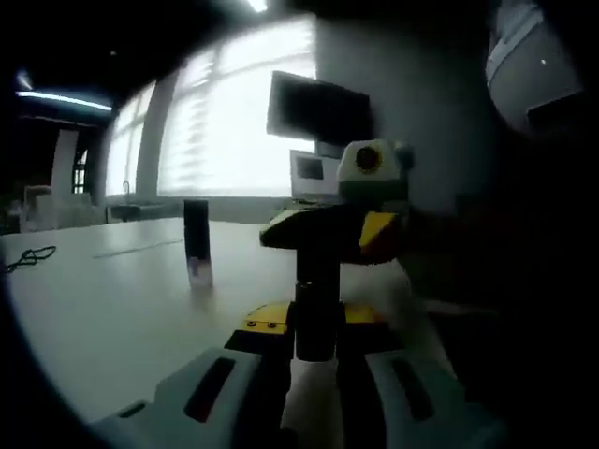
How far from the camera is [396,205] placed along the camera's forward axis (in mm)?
194

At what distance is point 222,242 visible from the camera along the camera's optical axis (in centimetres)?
53.4

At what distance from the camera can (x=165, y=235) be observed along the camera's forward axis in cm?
54.9

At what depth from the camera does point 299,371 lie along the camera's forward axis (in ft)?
0.368

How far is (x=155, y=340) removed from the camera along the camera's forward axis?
0.363 feet

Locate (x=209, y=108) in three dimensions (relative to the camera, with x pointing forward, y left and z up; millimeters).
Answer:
(1507, 912, 1010)

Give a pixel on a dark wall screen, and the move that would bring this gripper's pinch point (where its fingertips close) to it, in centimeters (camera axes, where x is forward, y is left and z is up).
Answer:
(316,109), offset (81.0, -5.3, 60.8)

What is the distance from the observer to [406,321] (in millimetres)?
170

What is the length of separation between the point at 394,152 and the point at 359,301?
17.8 centimetres

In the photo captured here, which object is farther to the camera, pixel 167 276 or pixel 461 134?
pixel 461 134

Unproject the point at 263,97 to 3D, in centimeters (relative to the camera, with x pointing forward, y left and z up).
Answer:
(135.9, 34.5, 94.8)

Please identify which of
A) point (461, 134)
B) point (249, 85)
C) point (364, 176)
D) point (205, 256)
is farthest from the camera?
point (249, 85)

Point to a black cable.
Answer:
[22, 258]

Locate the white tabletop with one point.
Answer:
(103, 309)

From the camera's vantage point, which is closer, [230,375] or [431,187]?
[230,375]

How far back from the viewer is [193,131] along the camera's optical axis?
155.6 cm

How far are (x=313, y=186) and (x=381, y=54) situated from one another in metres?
1.169

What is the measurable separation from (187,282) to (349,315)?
0.840 ft

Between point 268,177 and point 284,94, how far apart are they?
2.055 ft

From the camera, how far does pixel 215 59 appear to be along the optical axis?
59.01 inches

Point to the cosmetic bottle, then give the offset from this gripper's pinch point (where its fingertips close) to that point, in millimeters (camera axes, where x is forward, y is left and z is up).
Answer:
(316, 309), offset (-21, -8, -1)
